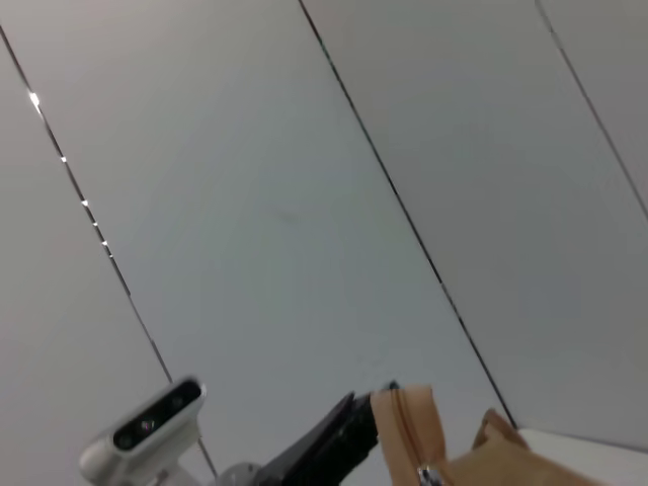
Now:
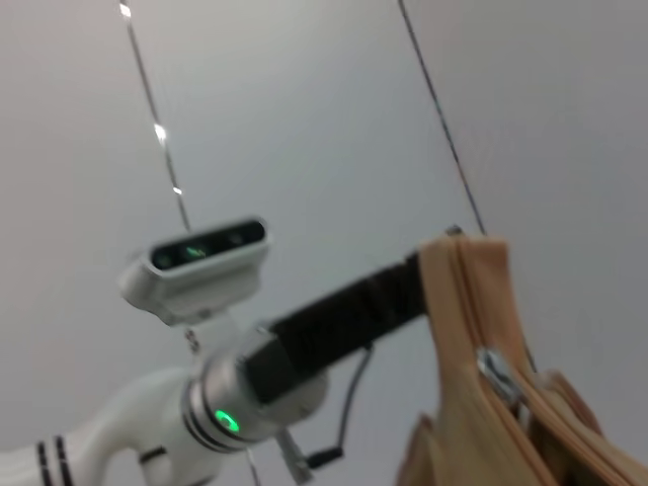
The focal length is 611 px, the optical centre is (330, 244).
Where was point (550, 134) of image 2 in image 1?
[426, 66]
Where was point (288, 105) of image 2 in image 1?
[167, 64]
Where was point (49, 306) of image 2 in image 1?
out of view
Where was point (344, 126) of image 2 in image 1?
[229, 78]
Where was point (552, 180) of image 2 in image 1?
[434, 110]
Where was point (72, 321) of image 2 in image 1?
out of view
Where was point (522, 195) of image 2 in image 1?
[410, 128]
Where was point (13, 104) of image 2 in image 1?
out of view
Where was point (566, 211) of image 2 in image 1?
[450, 138]
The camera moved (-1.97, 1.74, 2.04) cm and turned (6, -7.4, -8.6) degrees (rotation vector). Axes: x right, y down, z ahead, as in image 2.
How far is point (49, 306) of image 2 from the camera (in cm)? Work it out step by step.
Match in image 1: out of view, so can't triangulate
Depth ≈ 75.5 cm
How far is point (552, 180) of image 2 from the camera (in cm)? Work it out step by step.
Match in image 1: (434, 110)
Lens distortion: small
Without the rotation = (434, 110) rotated by (-6, 7.4, 8.6) degrees = (530, 196)
Shift in x = 530 - 552 = -22 px
Pixels from centre = 530 - 330 = 200 px
Depth = (focal length · move right - pixels from centre · move ahead) / shift = (611 · (-1.97) - 200 · 2.04) / (-22) = (-1203.67 - 408) / (-22) = -1611.67 / (-22) = 73.3 cm
